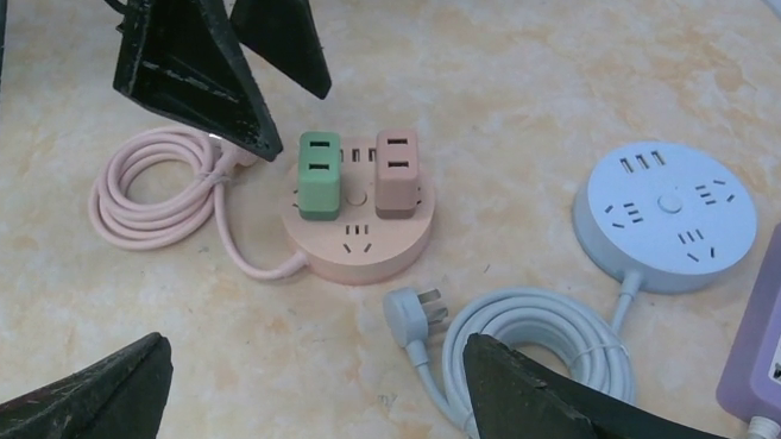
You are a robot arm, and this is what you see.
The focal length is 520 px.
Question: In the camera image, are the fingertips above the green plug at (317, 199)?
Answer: no

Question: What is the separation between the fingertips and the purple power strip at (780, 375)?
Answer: 30.4 cm

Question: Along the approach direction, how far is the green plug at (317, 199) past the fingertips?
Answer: 16.5 cm

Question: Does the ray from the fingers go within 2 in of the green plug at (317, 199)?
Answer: no

